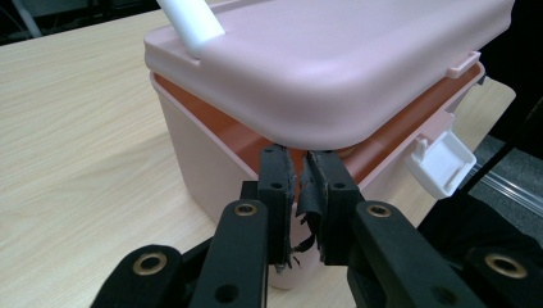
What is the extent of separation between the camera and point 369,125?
0.342ft

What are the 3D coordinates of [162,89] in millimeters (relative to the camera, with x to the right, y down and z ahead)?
(-69, -41, 174)

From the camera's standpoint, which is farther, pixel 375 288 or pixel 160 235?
pixel 160 235

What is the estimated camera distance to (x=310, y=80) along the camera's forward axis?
0.091 m

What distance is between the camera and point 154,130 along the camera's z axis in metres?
0.327

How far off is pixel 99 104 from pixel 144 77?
7.5cm

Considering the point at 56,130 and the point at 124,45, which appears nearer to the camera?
the point at 56,130

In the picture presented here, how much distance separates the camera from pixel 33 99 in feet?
1.154

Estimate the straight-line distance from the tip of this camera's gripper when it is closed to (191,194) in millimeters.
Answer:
180

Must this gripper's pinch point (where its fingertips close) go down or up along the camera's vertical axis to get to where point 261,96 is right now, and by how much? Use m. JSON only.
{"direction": "up", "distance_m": 0.028}

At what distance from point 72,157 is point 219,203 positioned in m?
0.197

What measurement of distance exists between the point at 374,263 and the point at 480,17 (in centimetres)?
18.6

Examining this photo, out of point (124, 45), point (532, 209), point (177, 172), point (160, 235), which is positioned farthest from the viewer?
point (532, 209)

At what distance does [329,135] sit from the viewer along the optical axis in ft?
0.318

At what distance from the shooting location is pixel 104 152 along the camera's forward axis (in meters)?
0.300

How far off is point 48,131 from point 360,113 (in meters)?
0.360

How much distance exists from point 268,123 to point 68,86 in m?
0.391

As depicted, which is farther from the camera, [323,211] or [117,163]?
[117,163]

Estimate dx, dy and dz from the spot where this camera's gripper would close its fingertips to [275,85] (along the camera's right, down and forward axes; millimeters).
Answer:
(-8, -31, -19)

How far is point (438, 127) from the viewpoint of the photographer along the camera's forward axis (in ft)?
0.541

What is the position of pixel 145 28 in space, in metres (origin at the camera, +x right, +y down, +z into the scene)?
(-0.231, -0.229, 0.507)

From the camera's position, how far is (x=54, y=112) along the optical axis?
0.338 meters

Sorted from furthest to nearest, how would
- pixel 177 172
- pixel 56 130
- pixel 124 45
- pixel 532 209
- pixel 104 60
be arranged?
pixel 532 209 → pixel 124 45 → pixel 104 60 → pixel 56 130 → pixel 177 172

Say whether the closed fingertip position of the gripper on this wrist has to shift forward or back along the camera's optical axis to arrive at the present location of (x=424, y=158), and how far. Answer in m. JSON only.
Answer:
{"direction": "forward", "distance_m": 0.049}

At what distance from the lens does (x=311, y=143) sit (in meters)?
0.099

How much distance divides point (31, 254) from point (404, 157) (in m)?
0.289

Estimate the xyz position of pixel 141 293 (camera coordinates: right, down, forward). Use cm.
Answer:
(-2.4, 2.5, 5.1)
